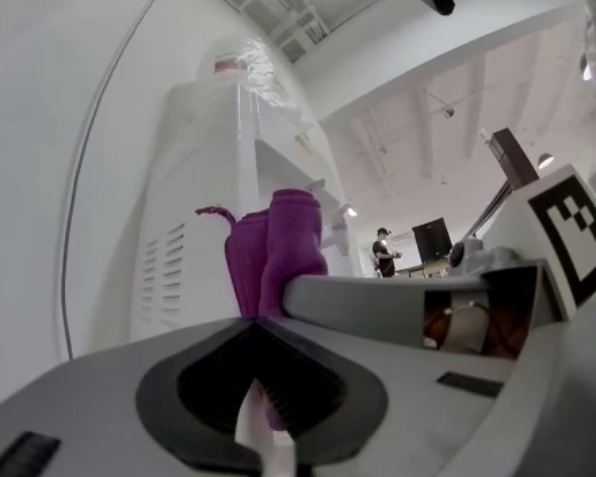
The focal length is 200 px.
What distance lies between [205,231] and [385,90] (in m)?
2.19

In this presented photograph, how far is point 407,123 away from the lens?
137.92 inches

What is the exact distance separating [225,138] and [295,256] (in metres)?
0.16

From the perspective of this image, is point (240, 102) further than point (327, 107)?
No

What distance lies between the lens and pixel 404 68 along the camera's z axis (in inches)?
56.65

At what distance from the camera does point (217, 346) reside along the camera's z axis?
7.4cm

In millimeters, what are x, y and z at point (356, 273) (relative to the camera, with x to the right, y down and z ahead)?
(112, 66, 394)

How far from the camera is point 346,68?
1773 mm

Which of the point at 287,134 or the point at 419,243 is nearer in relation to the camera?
the point at 287,134

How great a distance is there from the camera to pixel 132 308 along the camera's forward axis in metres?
0.26

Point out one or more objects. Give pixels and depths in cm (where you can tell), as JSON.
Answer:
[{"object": "person", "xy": [381, 252]}, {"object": "dark screen", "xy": [431, 239], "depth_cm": 245.0}]

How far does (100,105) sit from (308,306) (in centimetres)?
52.0

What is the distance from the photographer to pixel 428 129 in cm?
362.2

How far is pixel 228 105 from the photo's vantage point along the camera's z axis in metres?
0.21

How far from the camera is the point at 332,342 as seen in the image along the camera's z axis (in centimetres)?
8.2

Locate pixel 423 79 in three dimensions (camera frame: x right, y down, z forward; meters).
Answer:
(1.265, -1.420, 1.496)

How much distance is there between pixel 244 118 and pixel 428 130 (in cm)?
490.7

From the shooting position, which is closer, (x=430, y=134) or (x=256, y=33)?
(x=256, y=33)
